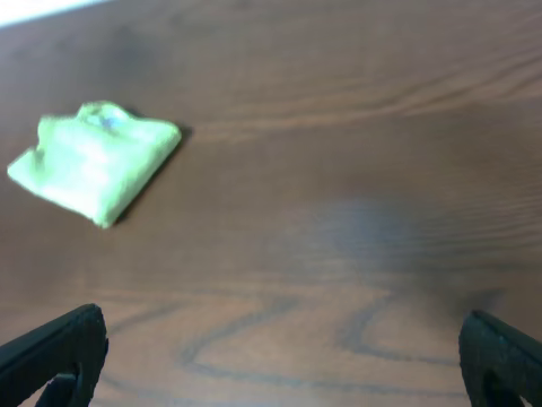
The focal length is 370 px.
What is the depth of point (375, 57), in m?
0.416
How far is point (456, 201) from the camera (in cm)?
31.6
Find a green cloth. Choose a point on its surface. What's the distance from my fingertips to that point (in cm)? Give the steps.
Where the fingertips would meet: pixel (278, 336), depth ≈ 9.5 cm
Green cloth: pixel (87, 169), depth ≈ 37.9 cm
Ahead = object depth - fingertip depth = 37.9 - 9.5 = 28.4 cm
Right of the fingertips ≈ -19.9 cm
Down from the fingertips ≈ -6.9 cm
Total distance = sqrt(ahead^2 + right^2 + down^2) = sqrt(28.4^2 + (-19.9)^2 + (-6.9)^2) = 35.4 cm
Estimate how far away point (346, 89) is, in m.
0.403
